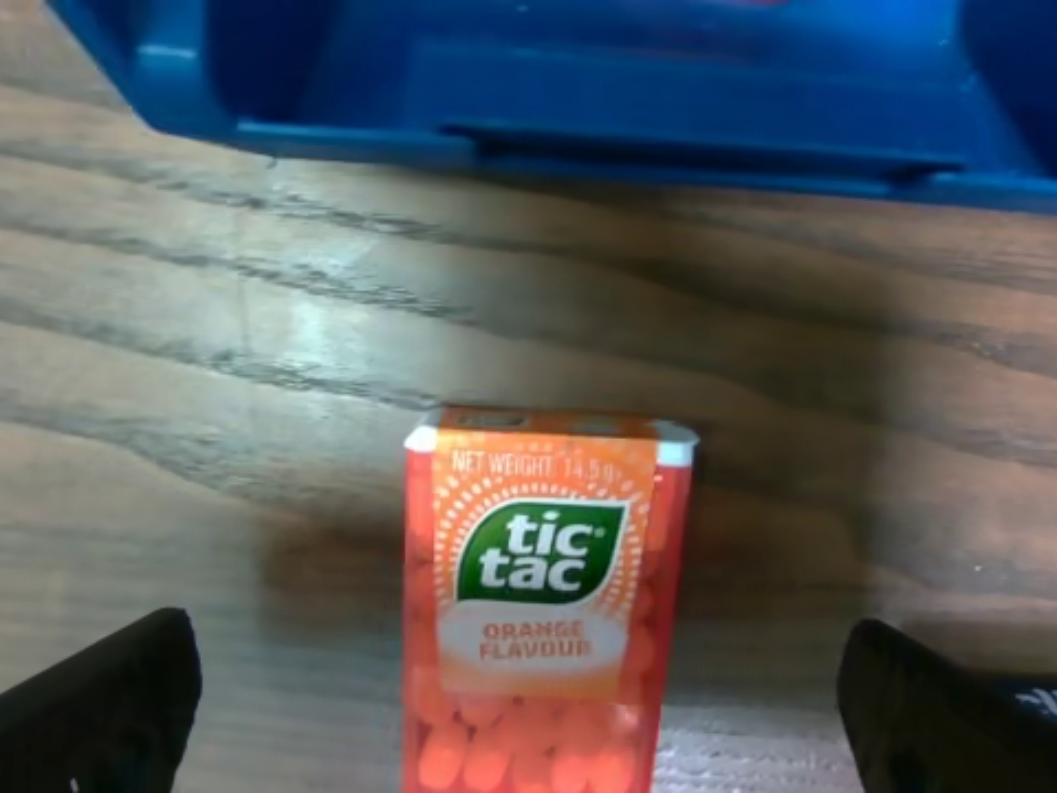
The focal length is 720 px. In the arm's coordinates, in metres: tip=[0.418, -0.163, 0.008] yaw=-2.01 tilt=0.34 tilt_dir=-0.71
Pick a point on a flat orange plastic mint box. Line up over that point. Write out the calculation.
Flat orange plastic mint box: at (540, 606)
Spot straight below the gripper: (505, 655)
Offset right in the picture ≈ 0.004 m
Offset up in the picture ≈ 0.008 m
Picture right, in the arm's axes = (cos(yaw), sin(yaw)) = (cos(-2.01), sin(-2.01)) = (-0.425, -0.905)
Picture up, in the arm's axes = (-sin(yaw), cos(yaw)) = (0.905, -0.425)
Move = offset right · picture right + offset up · picture up = 0.004 · (-0.425, -0.905) + 0.008 · (0.905, -0.425) = (0.006, -0.007) m
Target = tip + move = (0.418, -0.163) + (0.006, -0.007) = (0.424, -0.170) m
Distance to move = √(0.006² + (-0.007)²) = 0.009 m
Lined up before the move (within 0.02 m)? 0.009 < 0.02, so yes
